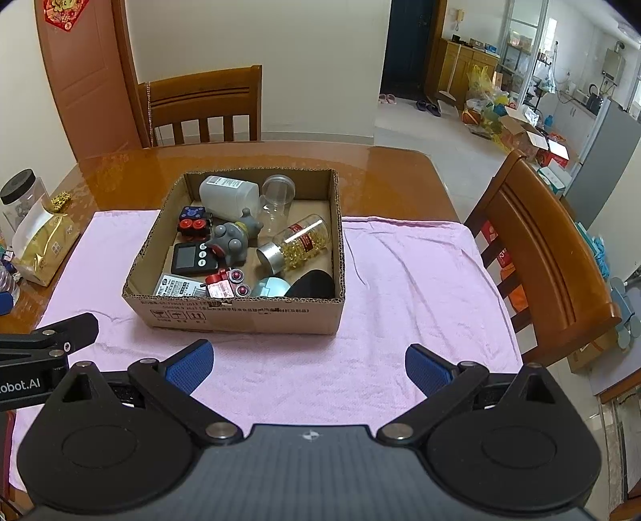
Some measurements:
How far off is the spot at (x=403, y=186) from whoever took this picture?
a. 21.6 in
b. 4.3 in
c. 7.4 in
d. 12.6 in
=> a. 21.6 in
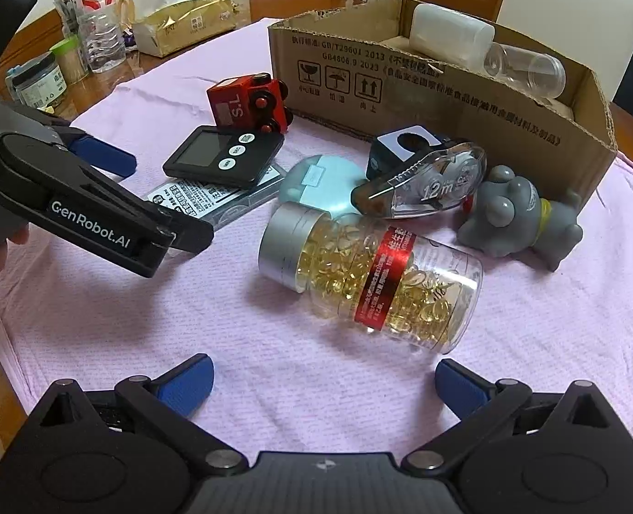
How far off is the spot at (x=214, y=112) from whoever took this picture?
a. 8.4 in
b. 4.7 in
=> a. 8.4 in
